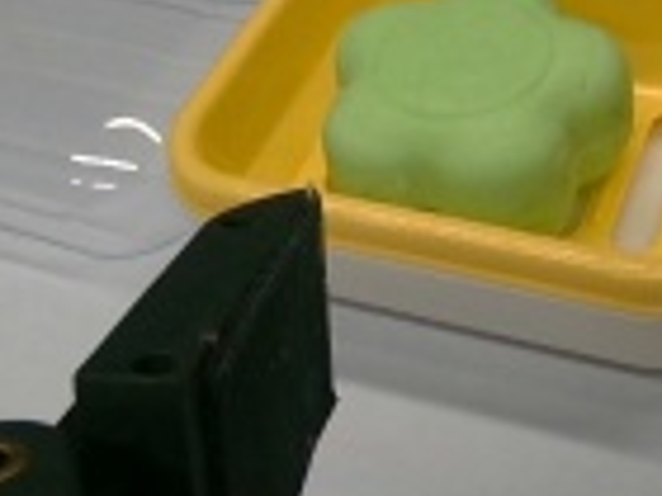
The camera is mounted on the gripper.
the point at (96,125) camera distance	29.6 cm
